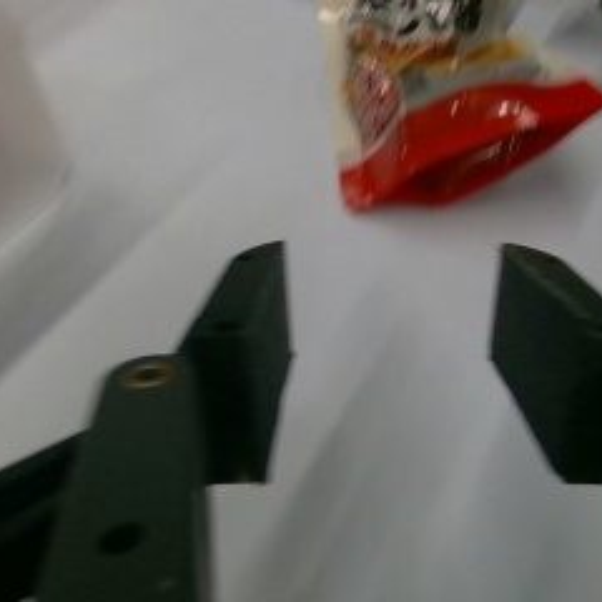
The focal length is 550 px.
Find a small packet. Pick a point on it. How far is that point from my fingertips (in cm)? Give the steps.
Where the fingertips would meet: pixel (404, 311), depth ~ 11.2 cm
Small packet: pixel (457, 104), depth ~ 18.2 cm
Forward = object depth - fingertip depth = 18.2 - 11.2 = 7.0 cm
Right of the fingertips ~ 2.4 cm
Down from the fingertips ~ -6.8 cm
Distance = sqrt(forward**2 + right**2 + down**2) = sqrt(7.0**2 + 2.4**2 + (-6.8)**2) = 10.0 cm
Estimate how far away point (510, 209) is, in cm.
18.6
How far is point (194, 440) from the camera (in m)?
0.065
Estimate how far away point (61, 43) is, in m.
0.232
